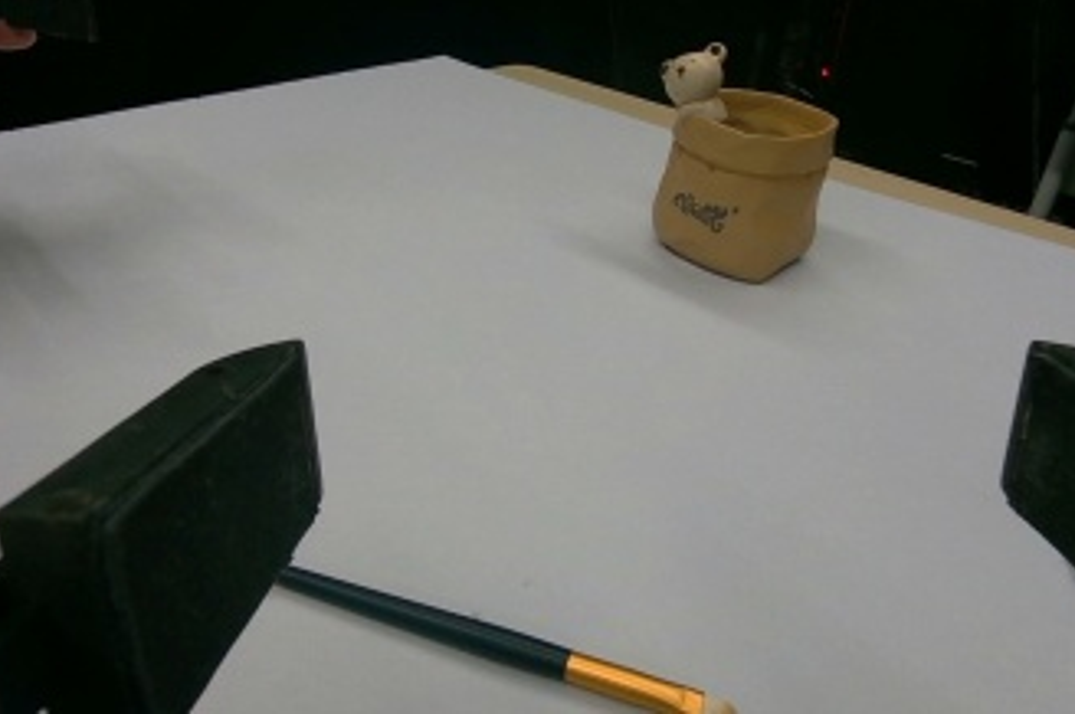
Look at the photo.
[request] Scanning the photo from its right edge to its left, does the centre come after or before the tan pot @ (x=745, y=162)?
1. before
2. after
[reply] 2
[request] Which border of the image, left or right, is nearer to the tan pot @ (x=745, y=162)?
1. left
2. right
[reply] 2
